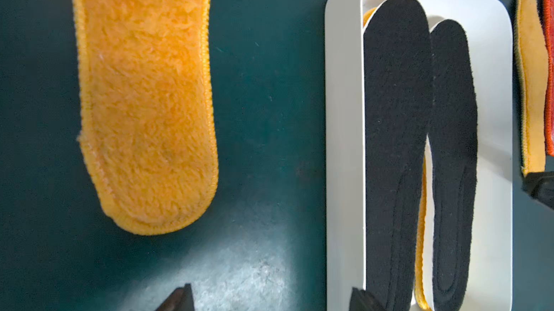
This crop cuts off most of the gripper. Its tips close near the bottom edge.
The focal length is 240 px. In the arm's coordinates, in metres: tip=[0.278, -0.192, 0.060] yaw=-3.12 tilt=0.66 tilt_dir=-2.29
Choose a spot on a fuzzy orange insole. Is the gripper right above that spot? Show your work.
Fuzzy orange insole: at (146, 90)
Where the gripper would land: (234, 262)
Gap right in the picture: about -0.044 m
Gap up in the picture: about 0.086 m
Picture right, in the arm's axes = (cos(yaw), sin(yaw)) = (cos(-3.12), sin(-3.12)) = (-1.000, -0.022)
Picture up, in the arm's axes = (-sin(yaw), cos(yaw)) = (0.022, -1.000)
Move = gap right * picture right + gap up * picture up = -0.044 * (-1.000, -0.022) + 0.086 * (0.022, -1.000) = (0.046, -0.085) m
Goal = tip + move = (0.278, -0.192) + (0.046, -0.085) = (0.324, -0.277) m
Length of the move = sqrt(0.046^2 + (-0.085)^2) = 0.097 m
Lined up (within 0.02 m)? 0.097 >= 0.02, so no
